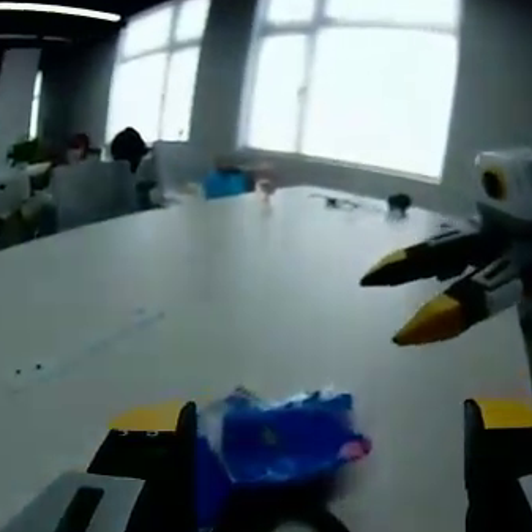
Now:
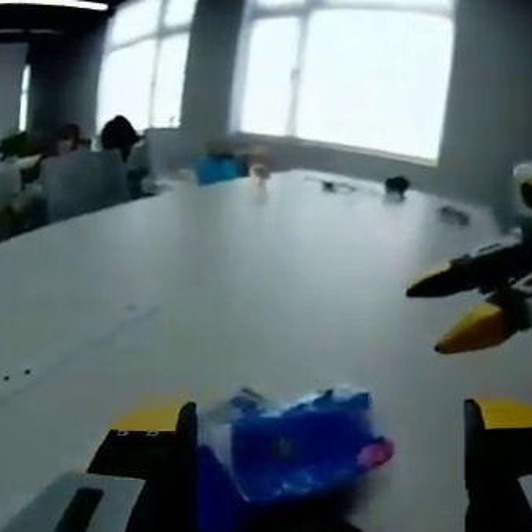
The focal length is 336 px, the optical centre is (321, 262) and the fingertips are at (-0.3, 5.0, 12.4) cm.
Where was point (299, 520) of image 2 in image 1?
[281, 505]
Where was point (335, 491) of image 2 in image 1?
[315, 480]
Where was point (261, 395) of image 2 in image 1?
[253, 394]
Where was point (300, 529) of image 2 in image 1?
[282, 514]
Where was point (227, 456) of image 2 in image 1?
[218, 444]
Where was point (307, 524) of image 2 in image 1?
[289, 510]
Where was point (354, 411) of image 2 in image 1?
[337, 410]
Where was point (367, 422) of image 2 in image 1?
[348, 420]
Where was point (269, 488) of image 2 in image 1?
[254, 473]
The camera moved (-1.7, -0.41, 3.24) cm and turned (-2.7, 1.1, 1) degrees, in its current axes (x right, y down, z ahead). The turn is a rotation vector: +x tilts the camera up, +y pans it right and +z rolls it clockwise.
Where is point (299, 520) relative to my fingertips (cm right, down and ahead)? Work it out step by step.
Same point in image 1: (281, 505)
Lens distortion: too large to triangulate
Depth ≈ 19.7 cm
Right of the camera ≈ -1.7 cm
Down from the camera ≈ 19.3 cm
From the fingertips = (right, down, depth) - fingertips = (-1.7, 19.3, 19.7) - (-0.3, 5.0, 12.4) = (-1.4, 14.3, 7.3) cm
Between the fingers? no
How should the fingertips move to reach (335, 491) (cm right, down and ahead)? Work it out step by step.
Same point in image 1: (315, 480)
Lens distortion: too large to triangulate
Depth ≈ 23.6 cm
Right of the camera ≈ 1.2 cm
Down from the camera ≈ 19.4 cm
From the fingertips = (right, down, depth) - fingertips = (1.2, 19.4, 23.6) - (-0.3, 5.0, 12.4) = (1.5, 14.4, 11.2) cm
Between the fingers? no
